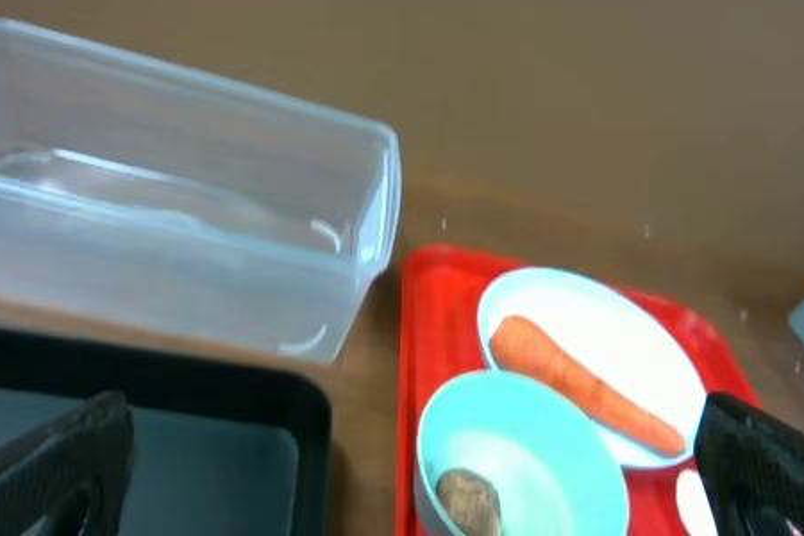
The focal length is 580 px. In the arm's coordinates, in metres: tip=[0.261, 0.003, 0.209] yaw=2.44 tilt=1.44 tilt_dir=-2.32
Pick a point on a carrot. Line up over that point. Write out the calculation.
Carrot: at (529, 354)
Where the gripper would land: below the picture
Offset right in the picture ~ 0.134 m
Offset up in the picture ~ 0.212 m
Picture right, in the arm's axes = (cos(yaw), sin(yaw)) = (cos(2.44), sin(2.44)) = (-0.764, 0.645)
Picture up, in the arm's axes = (-sin(yaw), cos(yaw)) = (-0.645, -0.764)
Move = offset right * picture right + offset up * picture up = 0.134 * (-0.764, 0.645) + 0.212 * (-0.645, -0.764) = (-0.239, -0.076) m
Target = tip + move = (0.261, 0.003) + (-0.239, -0.076) = (0.022, -0.073) m
Length of the move = sqrt((-0.239)**2 + (-0.076)**2) = 0.251 m
Lined up before moving (within 0.02 m)? 0.251 >= 0.02, so no
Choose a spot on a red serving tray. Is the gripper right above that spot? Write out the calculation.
Red serving tray: at (449, 274)
Where the gripper would land: below the picture
Offset right in the picture ~ 0.093 m
Offset up in the picture ~ 0.319 m
Picture right, in the arm's axes = (cos(yaw), sin(yaw)) = (cos(2.44), sin(2.44)) = (-0.764, 0.645)
Picture up, in the arm's axes = (-sin(yaw), cos(yaw)) = (-0.645, -0.764)
Move = offset right * picture right + offset up * picture up = 0.093 * (-0.764, 0.645) + 0.319 * (-0.645, -0.764) = (-0.277, -0.184) m
Target = tip + move = (0.261, 0.003) + (-0.277, -0.184) = (-0.016, -0.181) m
Length of the move = sqrt((-0.277)**2 + (-0.184)**2) = 0.333 m
Lined up (within 0.02 m)? 0.333 >= 0.02, so no
